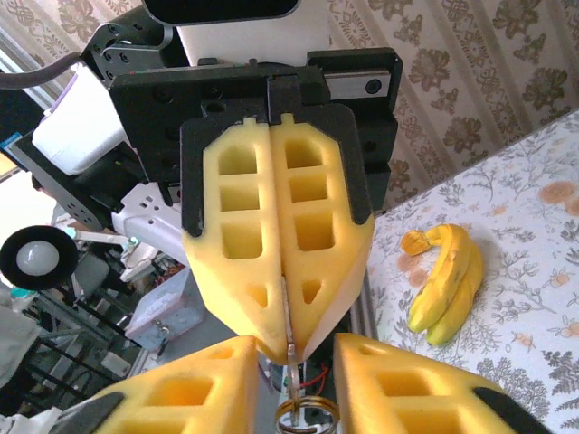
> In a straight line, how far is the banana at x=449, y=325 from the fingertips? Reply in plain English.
Something like 34.3 cm.
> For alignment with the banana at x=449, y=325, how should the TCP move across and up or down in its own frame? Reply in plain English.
It's 17.1 cm to the right and 19.5 cm down in the gripper's frame.
